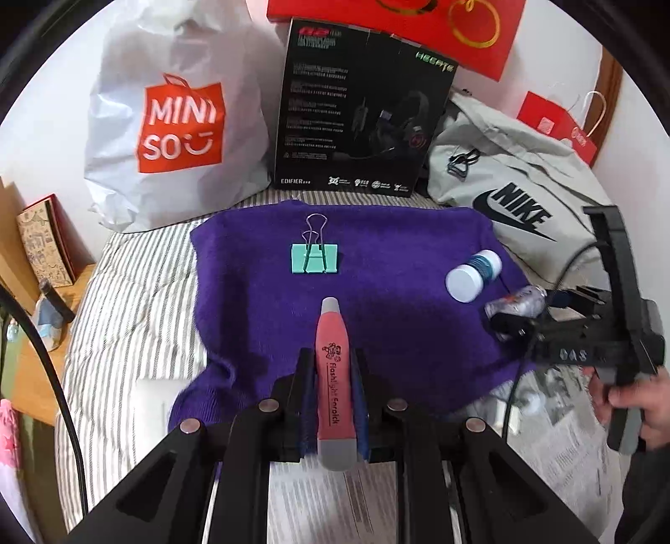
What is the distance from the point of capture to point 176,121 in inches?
6.05

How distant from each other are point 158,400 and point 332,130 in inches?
12.93

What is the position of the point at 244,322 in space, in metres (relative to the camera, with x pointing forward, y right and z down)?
(0.193, -0.068, 0.025)

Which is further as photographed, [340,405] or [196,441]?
[340,405]

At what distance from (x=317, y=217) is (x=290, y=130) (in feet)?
0.399

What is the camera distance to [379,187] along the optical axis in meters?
0.350

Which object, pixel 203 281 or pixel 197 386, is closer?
pixel 197 386

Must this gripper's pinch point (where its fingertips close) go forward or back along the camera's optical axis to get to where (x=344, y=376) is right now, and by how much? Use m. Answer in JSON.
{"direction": "back", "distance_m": 0.023}

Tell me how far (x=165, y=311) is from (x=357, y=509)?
0.218 meters

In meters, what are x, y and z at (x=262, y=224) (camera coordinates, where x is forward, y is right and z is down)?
(0.235, -0.066, -0.064)

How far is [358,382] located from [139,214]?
0.935 feet

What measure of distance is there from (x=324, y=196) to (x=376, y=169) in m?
0.084

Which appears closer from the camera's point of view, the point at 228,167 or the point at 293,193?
the point at 228,167

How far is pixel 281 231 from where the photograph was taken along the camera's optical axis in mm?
244

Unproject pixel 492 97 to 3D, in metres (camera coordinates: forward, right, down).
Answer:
(0.300, 0.299, -0.358)

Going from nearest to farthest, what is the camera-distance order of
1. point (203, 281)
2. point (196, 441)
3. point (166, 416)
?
point (196, 441)
point (166, 416)
point (203, 281)

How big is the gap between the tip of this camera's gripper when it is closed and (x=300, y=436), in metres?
0.066

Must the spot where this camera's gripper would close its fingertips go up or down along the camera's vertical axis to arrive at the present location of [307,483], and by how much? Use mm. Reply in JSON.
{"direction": "down", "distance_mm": 90}

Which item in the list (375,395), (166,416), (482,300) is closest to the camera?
(375,395)

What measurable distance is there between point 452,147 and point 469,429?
0.386 meters

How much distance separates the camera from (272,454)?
6.2 centimetres

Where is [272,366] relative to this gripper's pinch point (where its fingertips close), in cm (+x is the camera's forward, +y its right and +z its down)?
(4.6, -4.2, 2.0)

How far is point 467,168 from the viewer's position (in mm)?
307

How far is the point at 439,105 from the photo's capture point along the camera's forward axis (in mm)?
248

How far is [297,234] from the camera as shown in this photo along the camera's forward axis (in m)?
0.252

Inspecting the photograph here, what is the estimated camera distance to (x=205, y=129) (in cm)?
16.9

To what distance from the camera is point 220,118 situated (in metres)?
0.165
